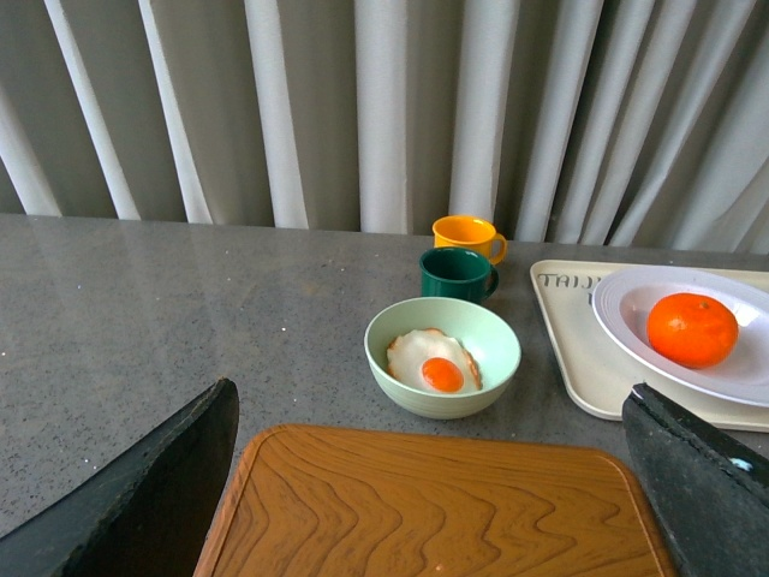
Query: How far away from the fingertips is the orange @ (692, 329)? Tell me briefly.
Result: 16.3 in, roughly.
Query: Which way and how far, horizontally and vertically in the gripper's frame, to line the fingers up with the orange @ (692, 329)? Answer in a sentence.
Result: Go 10.4 in to the right and 6.6 in down.
